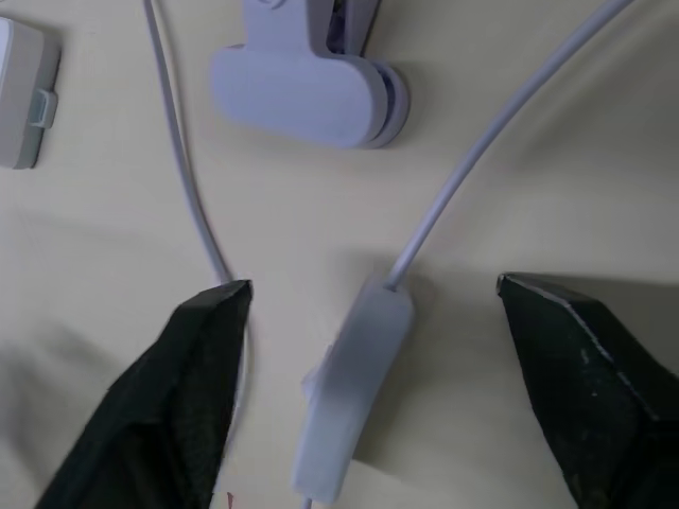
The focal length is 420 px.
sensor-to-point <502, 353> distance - 102 millimeters.
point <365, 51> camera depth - 127 millimeters.
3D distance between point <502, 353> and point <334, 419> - 44 millimeters.
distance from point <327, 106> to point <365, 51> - 25 millimeters.
